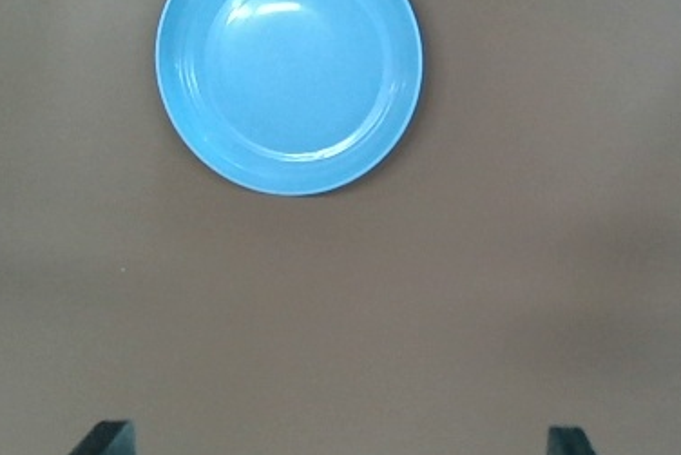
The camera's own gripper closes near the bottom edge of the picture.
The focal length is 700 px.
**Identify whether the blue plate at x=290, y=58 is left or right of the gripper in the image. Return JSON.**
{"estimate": "left"}

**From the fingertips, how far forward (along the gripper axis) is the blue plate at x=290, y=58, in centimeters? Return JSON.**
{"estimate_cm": 39.2}

